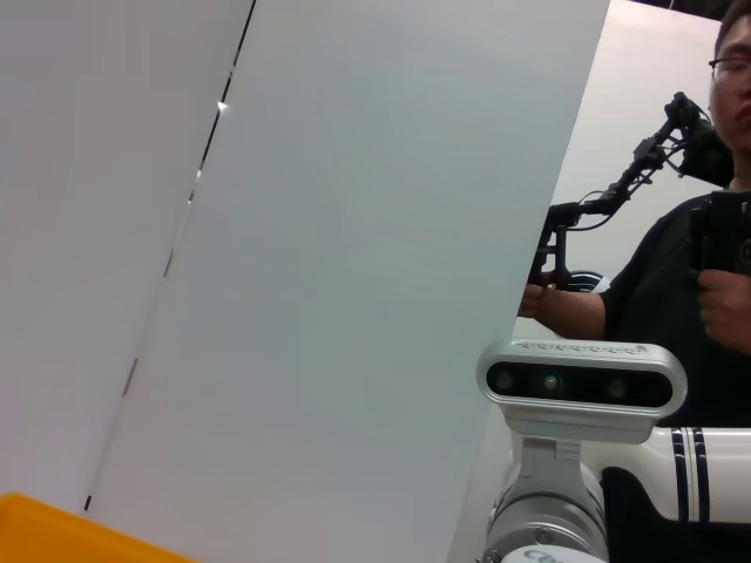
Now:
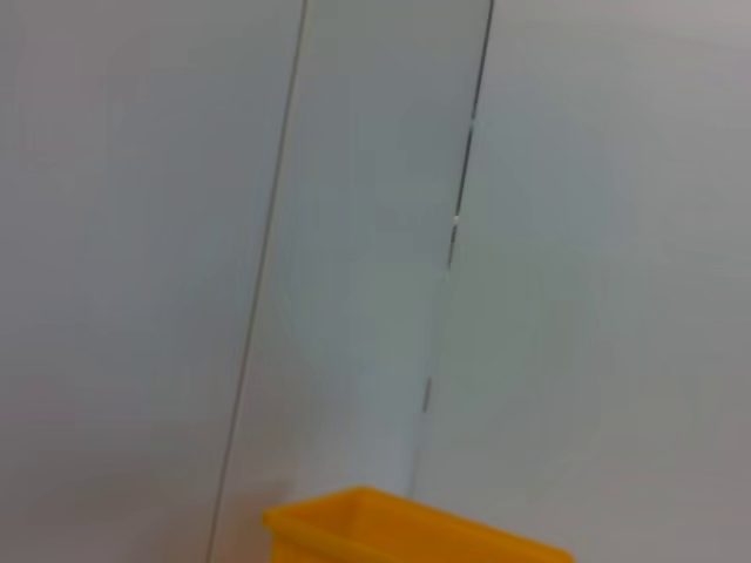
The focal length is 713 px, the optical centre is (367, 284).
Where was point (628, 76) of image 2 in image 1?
[390, 71]
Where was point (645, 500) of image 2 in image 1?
[340, 501]
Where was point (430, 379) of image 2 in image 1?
[135, 357]
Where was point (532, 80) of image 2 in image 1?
[295, 50]
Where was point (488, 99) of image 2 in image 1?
[246, 58]
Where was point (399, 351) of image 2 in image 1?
[99, 324]
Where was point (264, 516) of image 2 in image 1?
out of view
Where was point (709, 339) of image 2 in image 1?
[423, 347]
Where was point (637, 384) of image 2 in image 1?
[351, 384]
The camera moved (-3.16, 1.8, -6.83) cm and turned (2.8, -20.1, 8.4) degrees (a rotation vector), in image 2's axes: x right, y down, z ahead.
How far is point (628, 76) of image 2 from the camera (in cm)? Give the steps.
In image 1: (390, 71)
Lens distortion: small
Corrected for the turn = (390, 71) rotated by (-2.8, 20.1, -8.4) degrees = (619, 75)
Parallax in x = 619 - 628 = -9 px, too small to triangulate
Depth ~ 83.7 cm
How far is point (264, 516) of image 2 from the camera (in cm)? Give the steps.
In image 1: out of view, so can't triangulate
Depth ~ 49.6 cm
